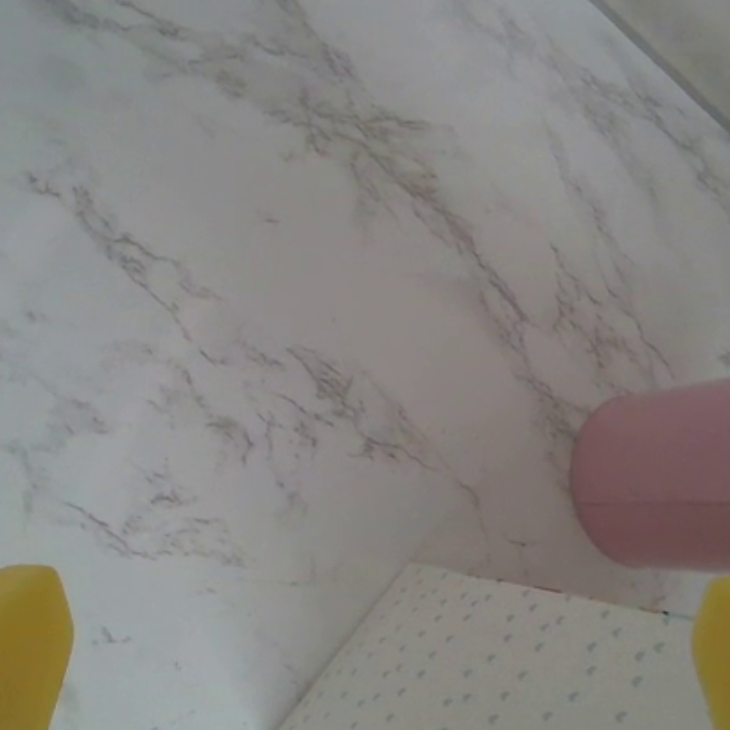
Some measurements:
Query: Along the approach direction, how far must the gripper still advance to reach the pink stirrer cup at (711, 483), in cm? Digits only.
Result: 19.7
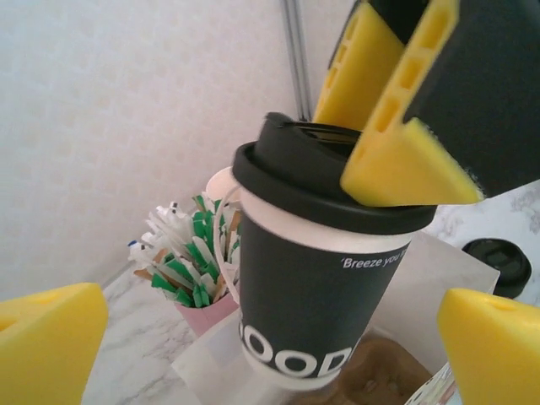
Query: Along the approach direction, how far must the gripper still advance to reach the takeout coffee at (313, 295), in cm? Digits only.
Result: 2.8
